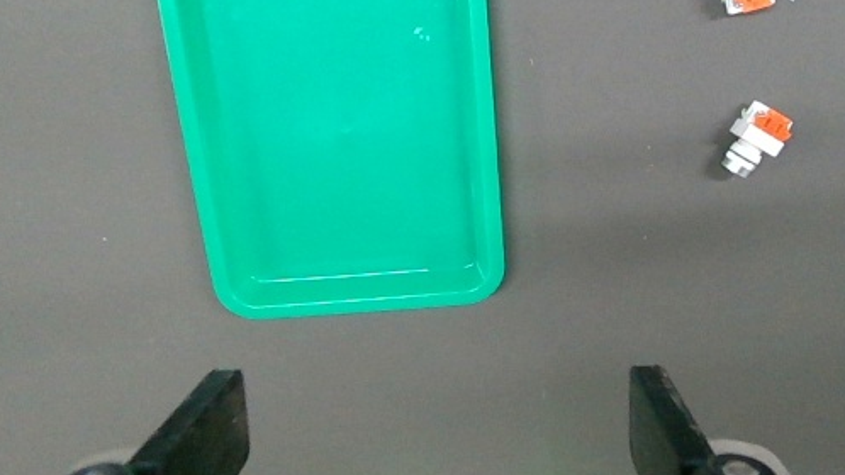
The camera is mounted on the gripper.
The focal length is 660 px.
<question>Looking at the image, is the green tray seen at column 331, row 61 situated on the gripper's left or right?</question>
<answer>left</answer>
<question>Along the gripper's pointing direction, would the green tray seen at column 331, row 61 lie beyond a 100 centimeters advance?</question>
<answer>no</answer>
